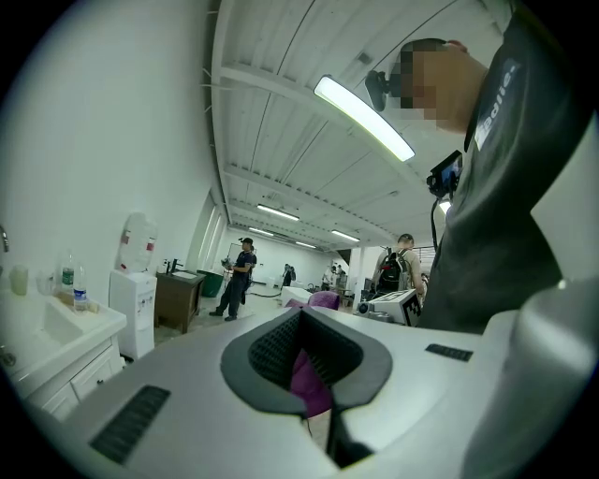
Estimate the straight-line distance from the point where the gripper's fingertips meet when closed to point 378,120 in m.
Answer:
1.595

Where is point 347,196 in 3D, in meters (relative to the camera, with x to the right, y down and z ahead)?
(1.089, -0.954, 3.057)

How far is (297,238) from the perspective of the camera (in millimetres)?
5106

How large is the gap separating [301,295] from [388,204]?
3132 millimetres

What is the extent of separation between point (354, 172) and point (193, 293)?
3.137 metres

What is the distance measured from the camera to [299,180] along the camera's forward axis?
2.824m

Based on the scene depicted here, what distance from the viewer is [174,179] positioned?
1265 millimetres

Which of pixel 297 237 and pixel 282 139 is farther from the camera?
pixel 297 237

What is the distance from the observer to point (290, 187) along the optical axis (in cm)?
310.8

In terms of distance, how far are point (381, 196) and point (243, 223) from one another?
4365 mm

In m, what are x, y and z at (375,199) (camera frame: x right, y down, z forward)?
(1.695, -0.873, 2.880)

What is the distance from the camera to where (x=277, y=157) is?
2.286 m

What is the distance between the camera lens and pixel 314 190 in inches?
121.42

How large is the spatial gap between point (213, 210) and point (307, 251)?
3477 mm

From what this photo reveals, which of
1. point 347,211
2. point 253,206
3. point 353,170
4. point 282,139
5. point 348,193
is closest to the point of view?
point 282,139

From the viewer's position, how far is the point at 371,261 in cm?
490.8

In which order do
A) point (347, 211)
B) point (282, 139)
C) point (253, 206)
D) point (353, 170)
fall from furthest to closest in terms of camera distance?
point (253, 206) → point (347, 211) → point (353, 170) → point (282, 139)

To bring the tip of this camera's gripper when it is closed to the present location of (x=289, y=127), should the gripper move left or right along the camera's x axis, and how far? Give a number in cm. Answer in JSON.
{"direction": "left", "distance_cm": 14.7}

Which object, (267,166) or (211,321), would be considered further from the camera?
(267,166)

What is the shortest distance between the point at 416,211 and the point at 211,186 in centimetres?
478.0

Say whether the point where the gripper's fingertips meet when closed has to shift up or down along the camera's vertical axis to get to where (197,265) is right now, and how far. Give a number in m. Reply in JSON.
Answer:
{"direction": "down", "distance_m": 0.710}

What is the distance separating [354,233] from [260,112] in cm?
440.0

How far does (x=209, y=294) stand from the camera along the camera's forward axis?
3167 millimetres

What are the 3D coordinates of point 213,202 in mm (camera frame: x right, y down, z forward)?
(-2572, -1087, 3795)

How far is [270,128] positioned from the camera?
5.569 ft

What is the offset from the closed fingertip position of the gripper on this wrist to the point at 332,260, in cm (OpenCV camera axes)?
(126.4, 79.2, 523.7)
